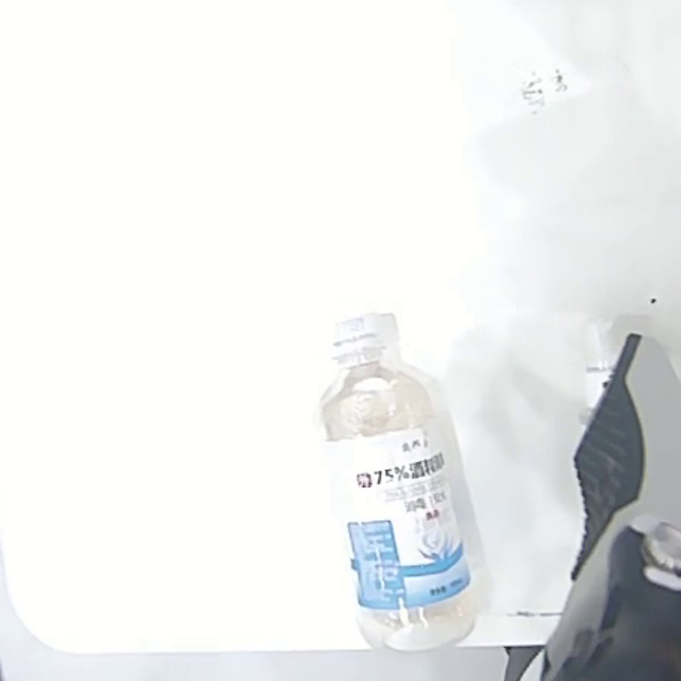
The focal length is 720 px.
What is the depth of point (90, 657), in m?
1.183
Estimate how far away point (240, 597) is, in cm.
46.3
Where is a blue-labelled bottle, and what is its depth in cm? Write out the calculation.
Position in the image: (401, 503)
Edges: (358, 315), (434, 648)
Size in the image = sqrt((434 - 358)^2 + (648 - 315)^2) = 342 px
Physical size ≈ 18.0 cm
Distance = focal length * physical size / size in the image = 720 * 18.0 / 342 = 37.9 cm
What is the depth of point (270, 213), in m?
0.449
